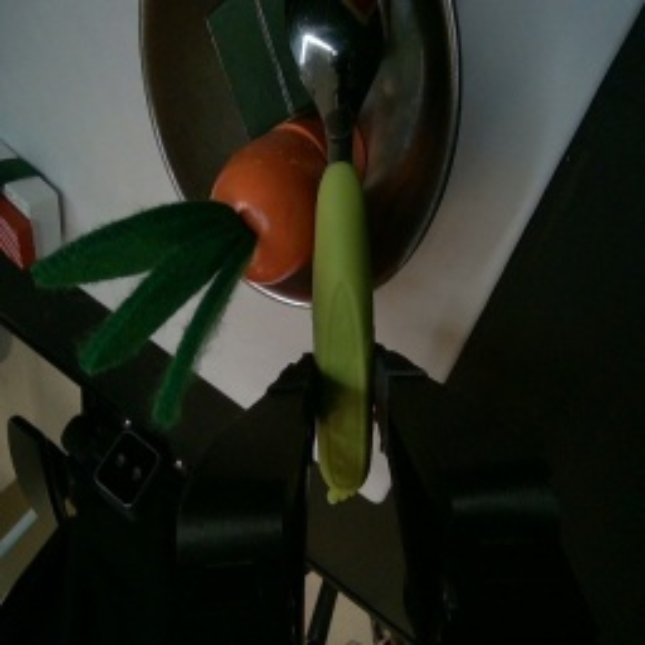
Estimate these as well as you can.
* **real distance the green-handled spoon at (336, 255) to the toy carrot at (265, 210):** 3.0 cm
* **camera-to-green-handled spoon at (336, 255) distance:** 11.6 cm
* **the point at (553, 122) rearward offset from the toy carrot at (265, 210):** 2.3 cm
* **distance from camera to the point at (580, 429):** 20.1 cm
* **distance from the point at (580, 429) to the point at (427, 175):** 13.5 cm
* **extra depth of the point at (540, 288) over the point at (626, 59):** 4.3 cm
